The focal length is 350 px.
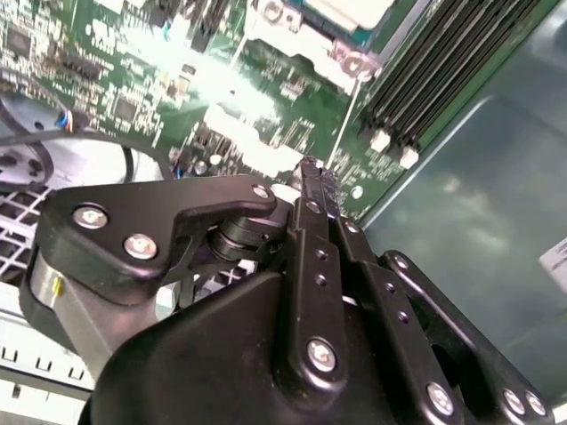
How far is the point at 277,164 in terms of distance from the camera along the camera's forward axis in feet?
0.718

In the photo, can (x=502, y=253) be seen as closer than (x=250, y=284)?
No

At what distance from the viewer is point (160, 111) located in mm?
200

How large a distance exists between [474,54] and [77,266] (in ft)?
0.649

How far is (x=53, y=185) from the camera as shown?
24.2 cm

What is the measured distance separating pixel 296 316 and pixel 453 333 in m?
0.055

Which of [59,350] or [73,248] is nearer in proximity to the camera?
[73,248]

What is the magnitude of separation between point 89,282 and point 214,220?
0.125ft

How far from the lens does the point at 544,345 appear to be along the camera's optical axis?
111 millimetres

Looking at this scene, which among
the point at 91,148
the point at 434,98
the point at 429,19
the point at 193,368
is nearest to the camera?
the point at 193,368

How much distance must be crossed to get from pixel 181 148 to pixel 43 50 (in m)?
0.085

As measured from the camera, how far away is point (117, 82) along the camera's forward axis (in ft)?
0.626

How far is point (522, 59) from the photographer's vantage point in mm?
172

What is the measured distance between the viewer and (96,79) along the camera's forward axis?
19.0cm

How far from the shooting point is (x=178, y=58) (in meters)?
0.183

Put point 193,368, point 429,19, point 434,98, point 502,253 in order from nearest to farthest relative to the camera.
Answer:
point 193,368 < point 502,253 < point 429,19 < point 434,98

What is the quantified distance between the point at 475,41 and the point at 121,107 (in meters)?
0.192

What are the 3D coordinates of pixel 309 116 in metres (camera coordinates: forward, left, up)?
(0.201, -0.015, 0.055)

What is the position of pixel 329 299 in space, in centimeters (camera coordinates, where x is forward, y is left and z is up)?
(7.8, -1.0, -1.9)

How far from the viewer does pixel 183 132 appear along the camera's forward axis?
208 millimetres

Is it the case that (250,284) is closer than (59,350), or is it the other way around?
(250,284)

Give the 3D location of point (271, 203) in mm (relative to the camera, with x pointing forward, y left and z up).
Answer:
(112, 4, 3)

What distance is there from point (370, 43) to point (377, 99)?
0.094 ft
